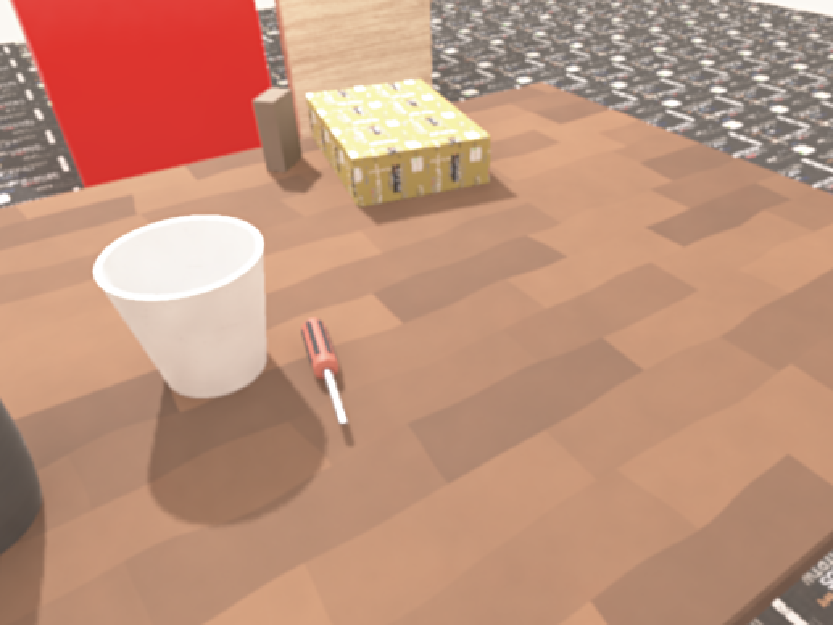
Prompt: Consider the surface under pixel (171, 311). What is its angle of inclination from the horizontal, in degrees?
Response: 81 deg.

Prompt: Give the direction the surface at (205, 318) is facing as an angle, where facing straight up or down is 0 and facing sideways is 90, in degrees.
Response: 81 deg.

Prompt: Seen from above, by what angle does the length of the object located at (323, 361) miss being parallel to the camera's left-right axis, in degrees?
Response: 73 deg.

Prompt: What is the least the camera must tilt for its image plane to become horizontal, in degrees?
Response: 54 deg.

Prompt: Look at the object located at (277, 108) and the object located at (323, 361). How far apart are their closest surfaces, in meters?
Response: 0.274 metres.

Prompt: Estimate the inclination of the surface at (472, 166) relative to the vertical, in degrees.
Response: 0 deg.

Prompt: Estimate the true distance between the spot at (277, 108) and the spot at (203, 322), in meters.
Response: 0.340 metres.

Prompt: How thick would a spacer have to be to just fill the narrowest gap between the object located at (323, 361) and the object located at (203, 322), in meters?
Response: 0.023 metres.

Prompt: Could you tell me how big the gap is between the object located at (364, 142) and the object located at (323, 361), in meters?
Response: 0.186 metres.

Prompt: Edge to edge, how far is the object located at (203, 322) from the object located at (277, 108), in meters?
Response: 0.251 metres.

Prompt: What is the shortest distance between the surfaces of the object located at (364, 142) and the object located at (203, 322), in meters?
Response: 0.187 metres.

